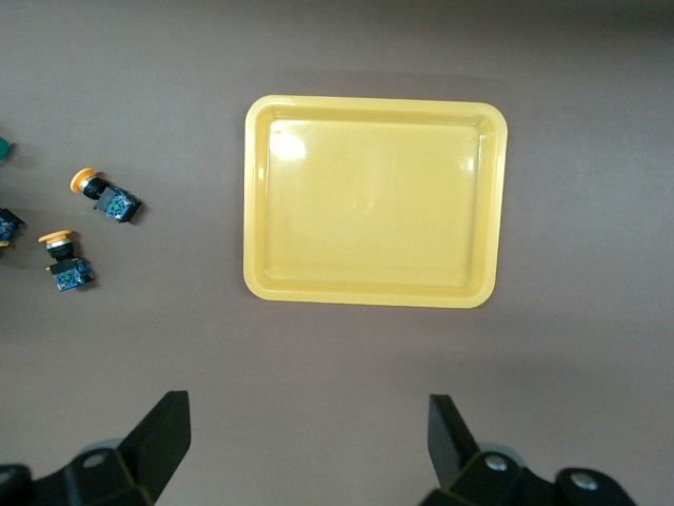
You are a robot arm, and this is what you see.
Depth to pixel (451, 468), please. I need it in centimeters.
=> The camera is 12 centimeters from pixel (451, 468).
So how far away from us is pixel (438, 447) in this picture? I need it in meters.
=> Pixel (438, 447) sits about 0.13 meters away.
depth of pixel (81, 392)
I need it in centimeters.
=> Looks like 60 centimeters.
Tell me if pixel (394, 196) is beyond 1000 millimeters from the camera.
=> no
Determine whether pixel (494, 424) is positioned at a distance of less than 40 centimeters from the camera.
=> no
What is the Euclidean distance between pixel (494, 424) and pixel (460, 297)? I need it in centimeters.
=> roughly 20 centimeters
